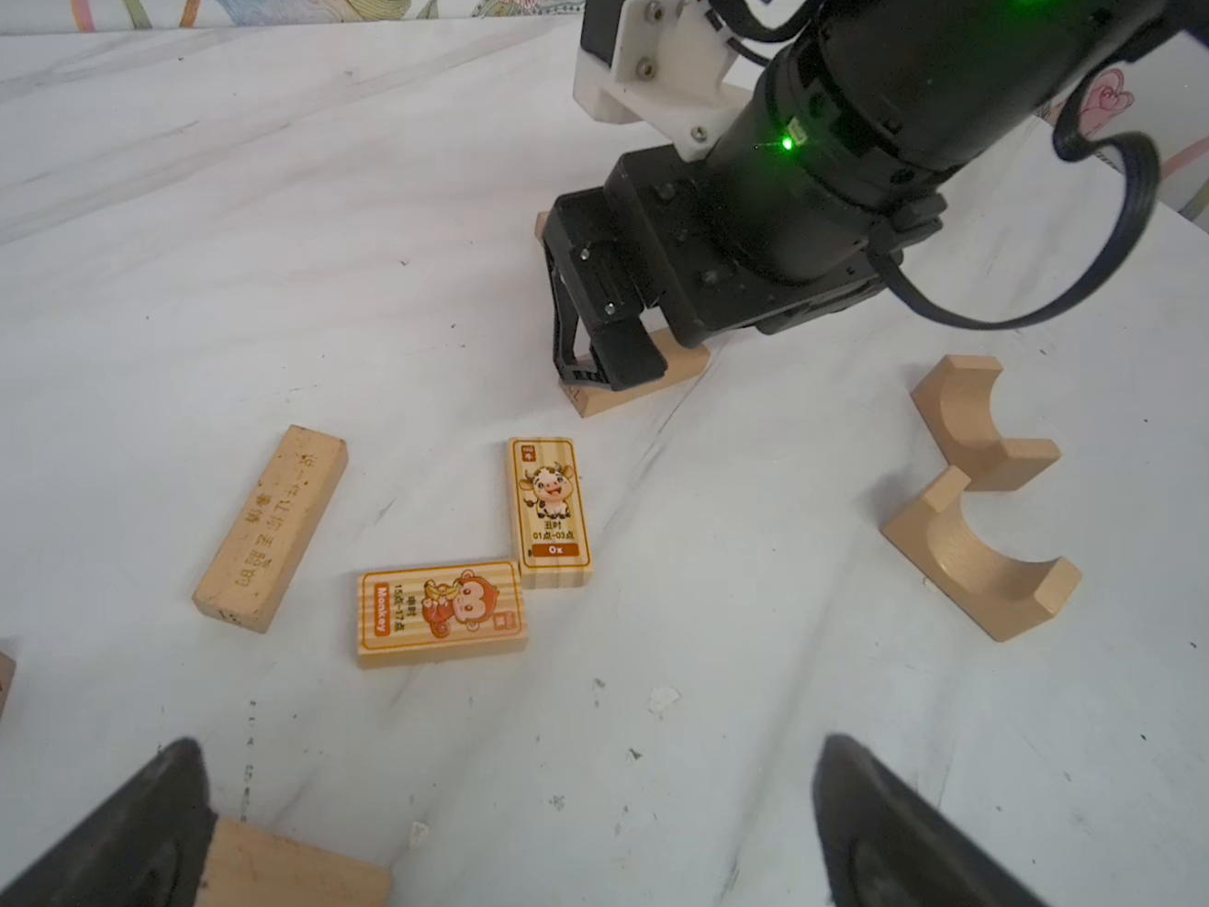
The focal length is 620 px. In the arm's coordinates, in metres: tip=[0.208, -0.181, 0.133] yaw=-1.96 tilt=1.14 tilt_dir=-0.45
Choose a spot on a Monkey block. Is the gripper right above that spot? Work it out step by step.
Monkey block: pixel (441, 613)
Spot straight below the gripper: (456, 865)
Offset right in the picture ≈ -0.010 m
Offset up in the picture ≈ 0.069 m
Picture right, in the arm's axes = (cos(yaw), sin(yaw)) = (cos(-1.96), sin(-1.96)) = (-0.379, -0.925)
Picture up, in the arm's axes = (-sin(yaw), cos(yaw)) = (0.925, -0.379)
Move = offset right * picture right + offset up * picture up = -0.010 * (-0.379, -0.925) + 0.069 * (0.925, -0.379) = (0.068, -0.017) m
New position = tip + move = (0.208, -0.181) + (0.068, -0.017) = (0.276, -0.198) m
Distance to move = sqrt(0.068^2 + (-0.017)^2) = 0.070 m
Lined up (within 0.02 m)? 0.070 >= 0.02, so no
